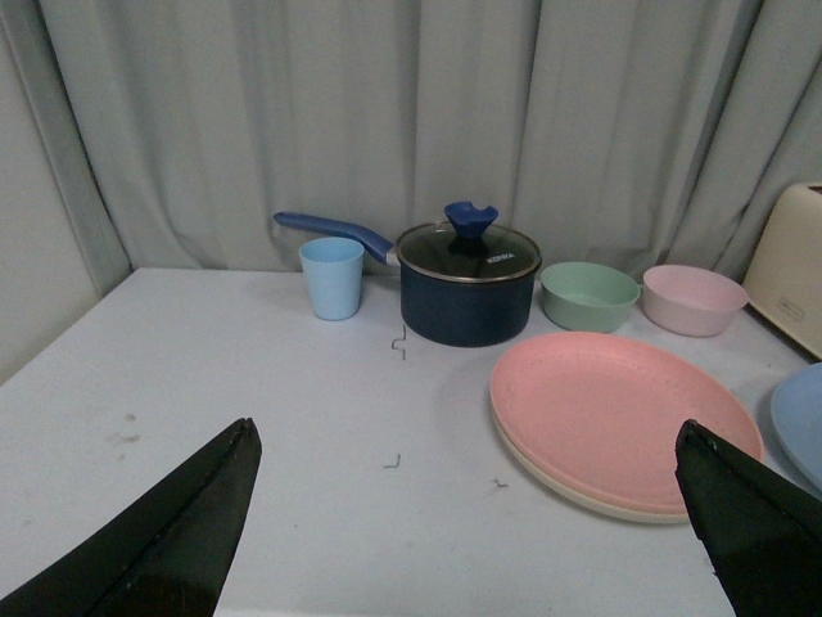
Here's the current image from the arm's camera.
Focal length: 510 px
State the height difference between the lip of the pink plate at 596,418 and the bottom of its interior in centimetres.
2.7
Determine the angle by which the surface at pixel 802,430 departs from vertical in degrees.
85
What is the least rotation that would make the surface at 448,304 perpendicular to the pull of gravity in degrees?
83
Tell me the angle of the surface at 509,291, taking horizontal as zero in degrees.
83
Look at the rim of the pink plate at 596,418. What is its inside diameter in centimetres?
21.1
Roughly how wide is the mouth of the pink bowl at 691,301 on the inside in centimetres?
11.4
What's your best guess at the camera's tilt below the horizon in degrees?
30
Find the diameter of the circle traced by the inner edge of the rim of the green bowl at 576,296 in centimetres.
11.4
